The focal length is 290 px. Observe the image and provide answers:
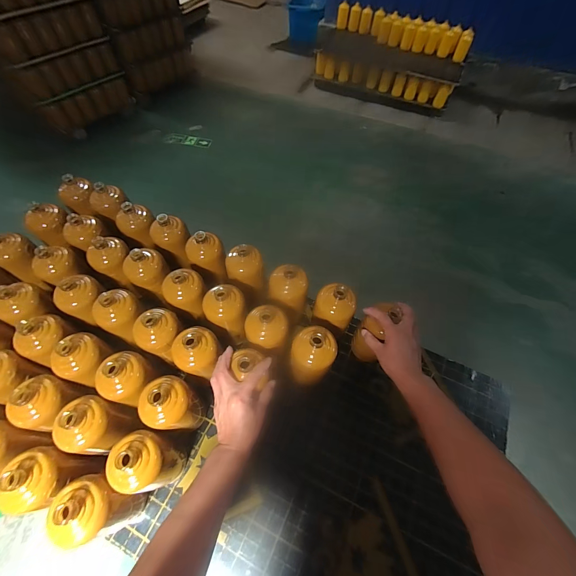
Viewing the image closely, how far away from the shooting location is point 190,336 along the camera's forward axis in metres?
0.508

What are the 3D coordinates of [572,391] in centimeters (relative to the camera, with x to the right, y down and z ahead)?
(132.6, 48.2, 136.4)

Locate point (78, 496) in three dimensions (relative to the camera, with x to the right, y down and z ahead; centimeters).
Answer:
(-29.0, 28.9, 40.5)

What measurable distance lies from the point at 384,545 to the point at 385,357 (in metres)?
0.329

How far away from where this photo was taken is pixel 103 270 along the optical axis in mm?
634

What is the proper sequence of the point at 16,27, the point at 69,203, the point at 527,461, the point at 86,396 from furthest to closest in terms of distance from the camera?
the point at 16,27 > the point at 527,461 > the point at 69,203 > the point at 86,396

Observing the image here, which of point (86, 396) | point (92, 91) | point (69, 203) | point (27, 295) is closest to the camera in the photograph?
point (86, 396)

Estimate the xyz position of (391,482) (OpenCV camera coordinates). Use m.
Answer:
(0.198, 0.374, 0.563)

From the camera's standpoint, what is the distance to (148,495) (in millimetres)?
533

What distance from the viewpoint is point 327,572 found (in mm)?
493

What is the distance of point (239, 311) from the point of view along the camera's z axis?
0.577 metres

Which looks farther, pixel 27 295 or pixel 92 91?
pixel 92 91

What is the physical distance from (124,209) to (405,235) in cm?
146.1

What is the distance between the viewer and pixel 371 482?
1.836ft

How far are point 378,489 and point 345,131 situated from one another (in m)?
2.414

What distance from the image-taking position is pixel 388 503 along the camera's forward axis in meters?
0.543

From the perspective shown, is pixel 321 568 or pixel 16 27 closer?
pixel 321 568

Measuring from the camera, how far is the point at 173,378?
0.513m

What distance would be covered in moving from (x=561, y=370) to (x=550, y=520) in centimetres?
153.6

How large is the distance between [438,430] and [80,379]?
581mm

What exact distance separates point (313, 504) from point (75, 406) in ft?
1.451

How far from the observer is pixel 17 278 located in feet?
2.119
